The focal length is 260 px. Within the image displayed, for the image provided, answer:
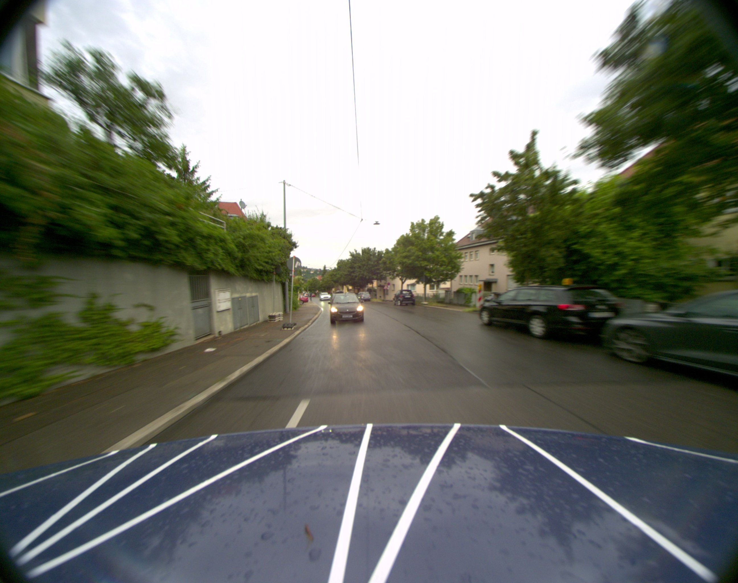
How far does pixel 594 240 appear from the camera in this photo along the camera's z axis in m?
12.1

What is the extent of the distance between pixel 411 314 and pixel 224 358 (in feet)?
38.2

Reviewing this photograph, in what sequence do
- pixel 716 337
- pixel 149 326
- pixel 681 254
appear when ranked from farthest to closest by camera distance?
pixel 681 254
pixel 149 326
pixel 716 337

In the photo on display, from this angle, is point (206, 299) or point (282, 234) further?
point (282, 234)

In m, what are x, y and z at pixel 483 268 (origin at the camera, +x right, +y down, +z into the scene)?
(13.16, -3.06, 30.04)

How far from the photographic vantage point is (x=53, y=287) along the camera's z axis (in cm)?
407

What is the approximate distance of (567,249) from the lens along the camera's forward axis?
43.8 ft

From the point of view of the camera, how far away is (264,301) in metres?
13.5

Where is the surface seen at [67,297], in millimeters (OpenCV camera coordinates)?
(-4985, 57, 4266)

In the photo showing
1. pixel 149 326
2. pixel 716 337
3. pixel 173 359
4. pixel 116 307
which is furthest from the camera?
pixel 173 359

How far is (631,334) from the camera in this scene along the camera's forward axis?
4.75 meters

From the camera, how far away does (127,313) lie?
5.33 m

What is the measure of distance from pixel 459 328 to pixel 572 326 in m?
4.15

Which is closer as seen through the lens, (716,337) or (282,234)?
(716,337)

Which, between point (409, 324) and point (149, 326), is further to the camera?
point (409, 324)

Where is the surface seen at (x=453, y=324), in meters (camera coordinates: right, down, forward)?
(3.59, 1.31, 11.26)

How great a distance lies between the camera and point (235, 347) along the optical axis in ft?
25.4

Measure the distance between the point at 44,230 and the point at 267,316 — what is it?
413 inches

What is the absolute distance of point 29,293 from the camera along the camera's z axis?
3.78 meters

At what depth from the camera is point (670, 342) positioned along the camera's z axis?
4103mm

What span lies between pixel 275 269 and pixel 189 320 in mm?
6078

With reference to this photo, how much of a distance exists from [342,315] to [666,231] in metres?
14.7

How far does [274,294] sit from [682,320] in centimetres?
1552
